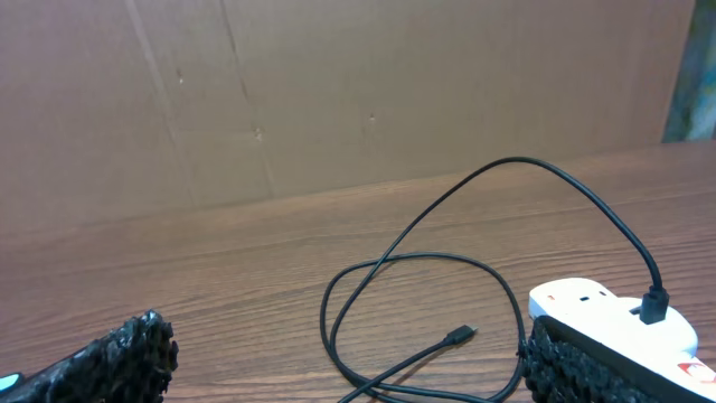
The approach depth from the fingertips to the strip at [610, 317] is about 12 centimetres.
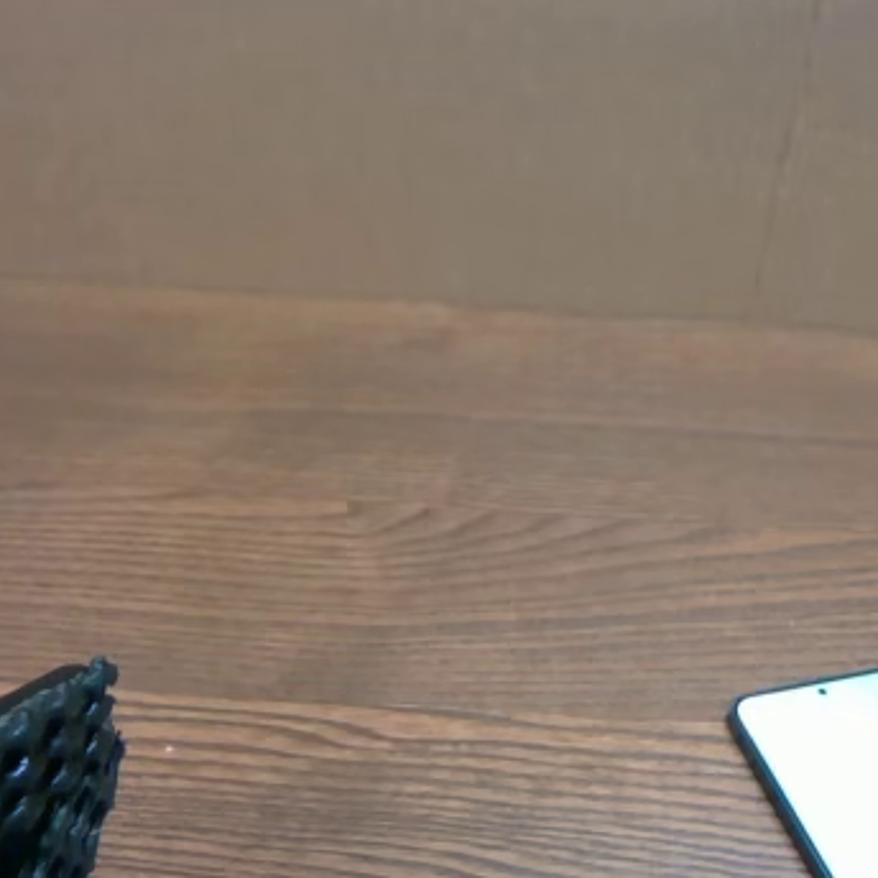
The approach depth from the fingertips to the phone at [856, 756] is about 13 centimetres.
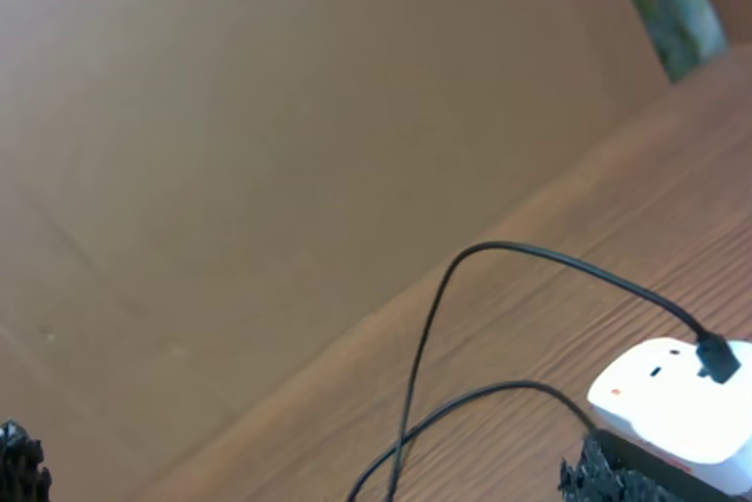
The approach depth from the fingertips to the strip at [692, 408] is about 13 centimetres.
